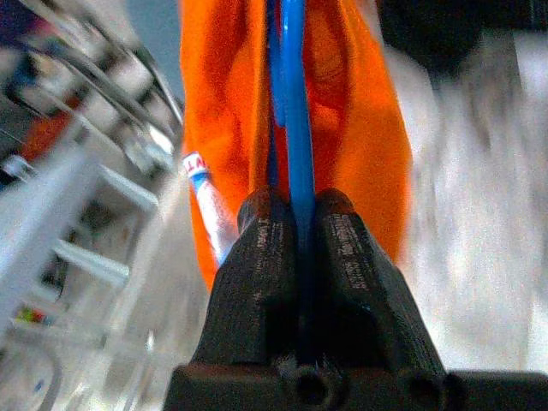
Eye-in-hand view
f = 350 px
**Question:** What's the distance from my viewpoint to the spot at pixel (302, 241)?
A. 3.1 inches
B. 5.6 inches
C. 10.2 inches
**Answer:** A. 3.1 inches

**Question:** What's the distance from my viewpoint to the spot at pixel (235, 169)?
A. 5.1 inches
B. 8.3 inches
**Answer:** A. 5.1 inches

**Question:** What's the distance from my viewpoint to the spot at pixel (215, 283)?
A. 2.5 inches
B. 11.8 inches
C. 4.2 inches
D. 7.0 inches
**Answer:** A. 2.5 inches

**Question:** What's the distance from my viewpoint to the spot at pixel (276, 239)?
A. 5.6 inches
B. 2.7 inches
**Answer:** B. 2.7 inches

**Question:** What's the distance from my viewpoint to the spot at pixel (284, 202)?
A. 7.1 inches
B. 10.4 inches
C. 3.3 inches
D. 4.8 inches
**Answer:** C. 3.3 inches

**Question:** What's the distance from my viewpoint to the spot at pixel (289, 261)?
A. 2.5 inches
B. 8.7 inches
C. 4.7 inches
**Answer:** A. 2.5 inches

